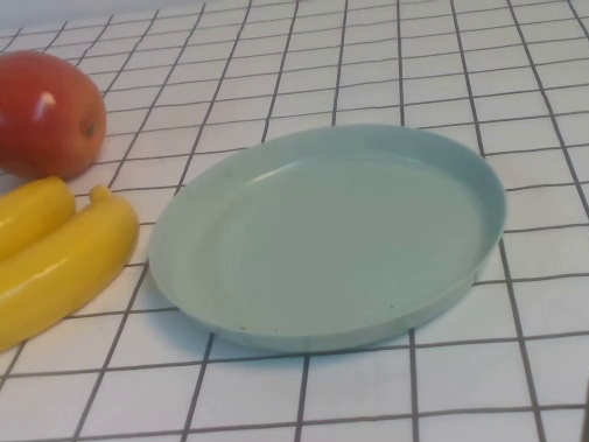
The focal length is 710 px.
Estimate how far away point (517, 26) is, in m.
0.584
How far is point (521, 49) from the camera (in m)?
0.549
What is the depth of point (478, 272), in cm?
33.7
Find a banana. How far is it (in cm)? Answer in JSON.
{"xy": [50, 279], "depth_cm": 35.6}
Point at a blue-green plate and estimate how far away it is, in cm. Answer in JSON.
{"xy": [324, 239], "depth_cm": 38.9}
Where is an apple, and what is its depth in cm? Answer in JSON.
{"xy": [53, 111], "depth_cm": 44.2}
